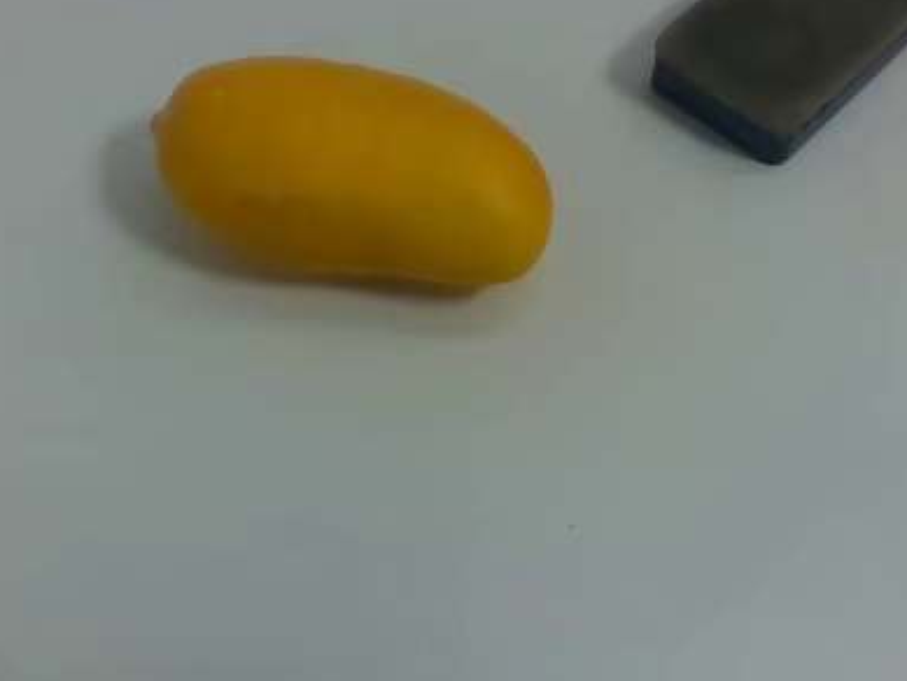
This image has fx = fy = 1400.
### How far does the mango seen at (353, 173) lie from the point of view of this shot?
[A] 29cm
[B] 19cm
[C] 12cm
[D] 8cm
A

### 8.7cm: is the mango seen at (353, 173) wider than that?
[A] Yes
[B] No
B

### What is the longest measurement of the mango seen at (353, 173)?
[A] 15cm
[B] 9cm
B

